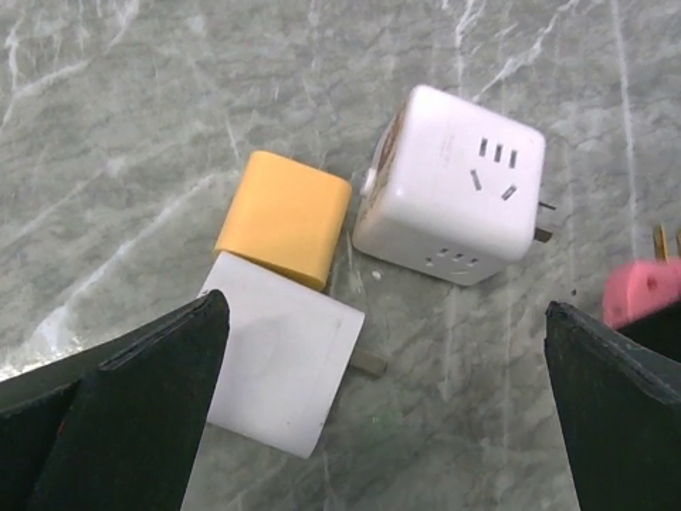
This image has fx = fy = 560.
Question: Horizontally in the camera view, the space between the yellow plug at pixel 287,212 and the white cube socket adapter at pixel 447,212 lies on which side of the white cube socket adapter at pixel 447,212, left or right?
Answer: left

Question: In the camera image, which way should you not move to go from the white cube socket adapter at pixel 447,212 toward the pink plug at pixel 640,287, right or left?
Answer: left

Question: If a line-scan sensor read this frame column by column starting from the right edge, which would it capture first, the yellow plug at pixel 287,212 or the pink plug at pixel 640,287?
Answer: the pink plug

